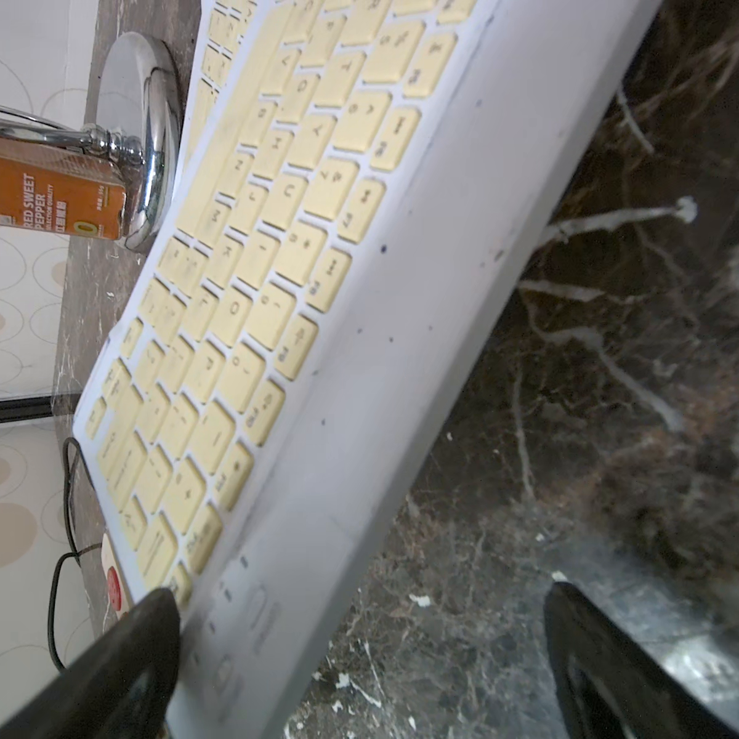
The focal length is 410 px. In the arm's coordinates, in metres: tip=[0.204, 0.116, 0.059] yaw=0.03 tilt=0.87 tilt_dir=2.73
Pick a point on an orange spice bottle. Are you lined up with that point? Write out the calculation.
Orange spice bottle: pixel (18, 183)
Going straight down, the gripper lands at: (365, 602)
Error right in the image ≈ -0.279 m
Error up in the image ≈ 0.133 m
Image right, in the arm's axes = (cos(yaw), sin(yaw)) = (cos(0.03), sin(0.03)) = (1.000, 0.030)
Image up, in the arm's axes = (-sin(yaw), cos(yaw)) = (-0.030, 1.000)
Move = error right × image right + error up × image up = -0.279 × (1.000, 0.030) + 0.133 × (-0.030, 1.000) = (-0.283, 0.125) m
Goal = tip + move = (0.204, 0.116) + (-0.283, 0.125) = (-0.079, 0.241) m
Distance to move = √((-0.283)² + 0.125²) = 0.309 m
Lined up (within 0.02 m)? 0.309 ≥ 0.02, so no
